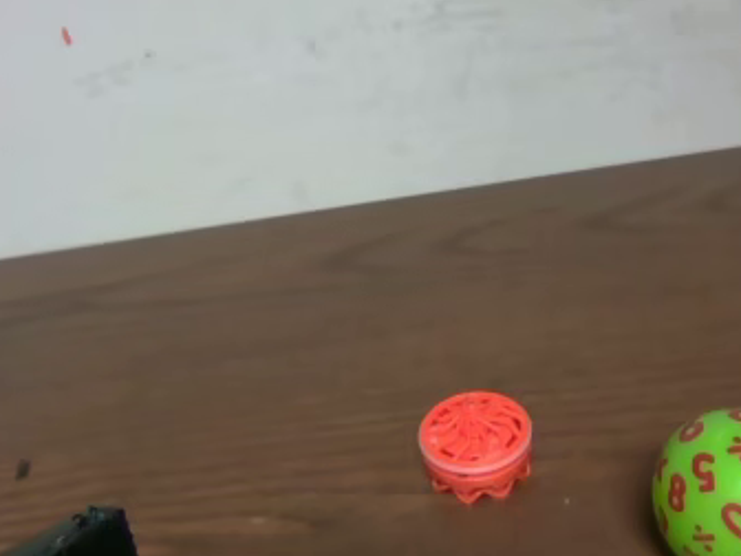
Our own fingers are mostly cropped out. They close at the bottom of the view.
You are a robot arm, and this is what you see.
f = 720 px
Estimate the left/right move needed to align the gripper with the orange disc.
right 0.5 centimeters
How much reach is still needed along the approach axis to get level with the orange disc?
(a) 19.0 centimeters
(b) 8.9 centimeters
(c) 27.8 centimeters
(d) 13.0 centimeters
(a) 19.0 centimeters
